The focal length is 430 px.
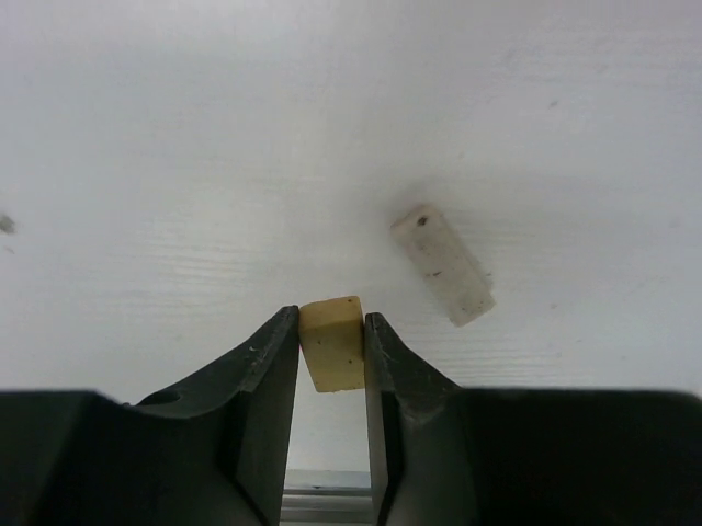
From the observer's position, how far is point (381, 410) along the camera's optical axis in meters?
0.076

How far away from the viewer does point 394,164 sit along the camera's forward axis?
17.3 centimetres

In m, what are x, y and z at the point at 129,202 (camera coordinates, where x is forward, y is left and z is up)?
(0.179, 0.091, 0.028)

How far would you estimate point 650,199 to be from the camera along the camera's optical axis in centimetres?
17.8

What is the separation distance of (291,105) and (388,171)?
0.150 feet

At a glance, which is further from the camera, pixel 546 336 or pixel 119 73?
pixel 546 336

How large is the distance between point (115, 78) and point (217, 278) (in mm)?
88

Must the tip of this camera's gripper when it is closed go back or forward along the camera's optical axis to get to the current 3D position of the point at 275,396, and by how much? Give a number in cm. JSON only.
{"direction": "back", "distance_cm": 5.2}

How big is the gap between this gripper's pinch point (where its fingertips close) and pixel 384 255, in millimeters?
49

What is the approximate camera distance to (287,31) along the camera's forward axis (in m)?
0.155

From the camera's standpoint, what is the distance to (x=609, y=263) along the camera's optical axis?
0.189 meters

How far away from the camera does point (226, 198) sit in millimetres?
178

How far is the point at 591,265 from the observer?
189 mm

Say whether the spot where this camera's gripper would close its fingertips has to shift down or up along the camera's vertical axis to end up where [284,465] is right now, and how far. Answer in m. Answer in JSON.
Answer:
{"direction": "down", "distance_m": 0.035}

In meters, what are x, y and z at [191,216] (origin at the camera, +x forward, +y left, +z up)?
(0.181, 0.066, 0.022)

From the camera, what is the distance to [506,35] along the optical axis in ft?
0.509

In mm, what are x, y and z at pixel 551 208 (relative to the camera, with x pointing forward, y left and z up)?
(179, -86, 26)

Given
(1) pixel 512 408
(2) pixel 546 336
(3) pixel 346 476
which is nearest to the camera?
(1) pixel 512 408

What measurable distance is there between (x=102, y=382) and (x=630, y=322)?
258mm

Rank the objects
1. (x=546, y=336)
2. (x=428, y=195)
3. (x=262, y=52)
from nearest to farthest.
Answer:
1. (x=262, y=52)
2. (x=428, y=195)
3. (x=546, y=336)

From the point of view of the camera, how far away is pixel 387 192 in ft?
0.580

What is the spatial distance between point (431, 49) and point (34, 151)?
16.1 centimetres

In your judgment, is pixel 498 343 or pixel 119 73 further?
pixel 498 343

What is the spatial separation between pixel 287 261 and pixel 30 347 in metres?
0.135

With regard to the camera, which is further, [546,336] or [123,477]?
[546,336]

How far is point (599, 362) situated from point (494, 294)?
6.8cm

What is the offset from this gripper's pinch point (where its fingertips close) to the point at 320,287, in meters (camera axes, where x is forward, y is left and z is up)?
(0.043, 0.006, 0.009)
